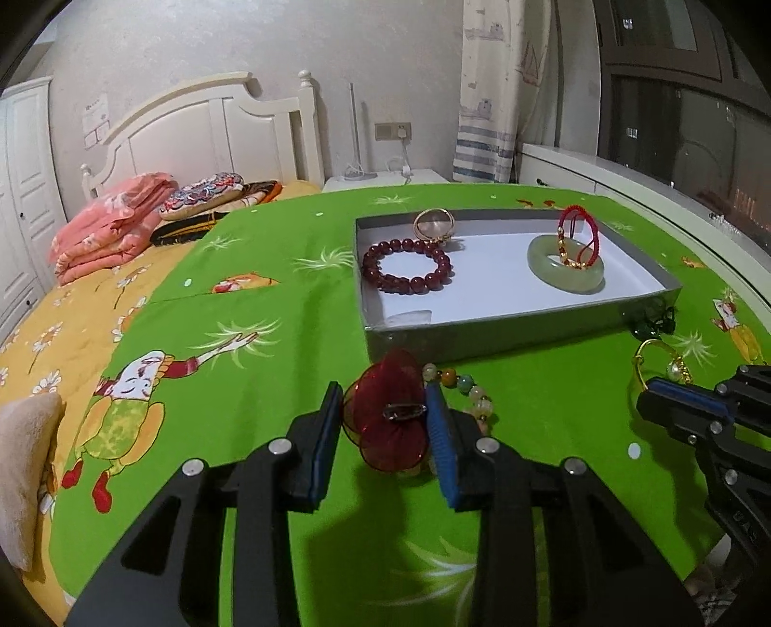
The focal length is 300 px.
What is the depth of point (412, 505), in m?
0.112
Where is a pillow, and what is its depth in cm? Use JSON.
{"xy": [199, 197], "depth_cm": 87.3}
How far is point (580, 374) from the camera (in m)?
0.157
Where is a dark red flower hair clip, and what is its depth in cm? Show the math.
Location: (384, 410)
Edge pixels: (343, 414), (426, 409)
Span in the image = √((426 − 343)² + (414 − 409)²) = 83 px
True span ≈ 3.1 cm
Distance = focal length × true span ÷ span in the image = 300 × 3.1 ÷ 83 = 11.2 cm
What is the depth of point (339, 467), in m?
0.129
